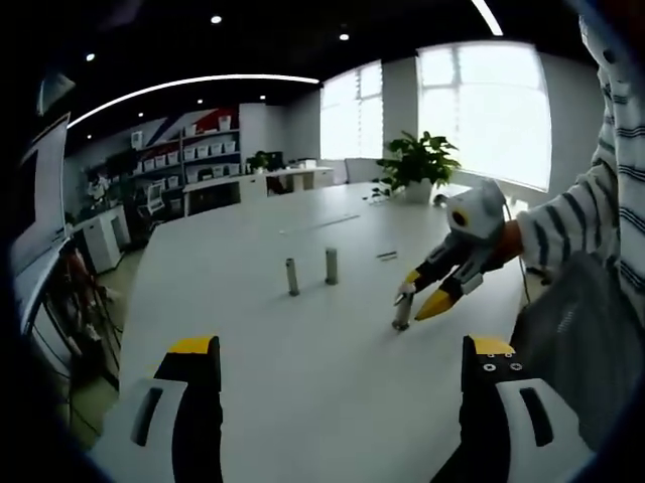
How far is point (x=385, y=237) from where the picture was taken? Give it in cm. Round it.
Answer: Around 57 cm
Quick one: depth of point (x=444, y=247)? Give it in cm. Round it.
Answer: Around 28 cm
Work out how far point (x=317, y=105) is from point (x=444, y=247). Give it in cm. Round it.
Answer: Around 472 cm
Estimate the distance from the camera to point (x=287, y=176). Give it in cm. Round it.
Answer: Around 394 cm
depth of point (x=318, y=388)
Give it in cm. Round it.
Answer: Around 19 cm
Say the depth of point (x=205, y=205). Give it in cm. Round it.
Answer: Around 413 cm
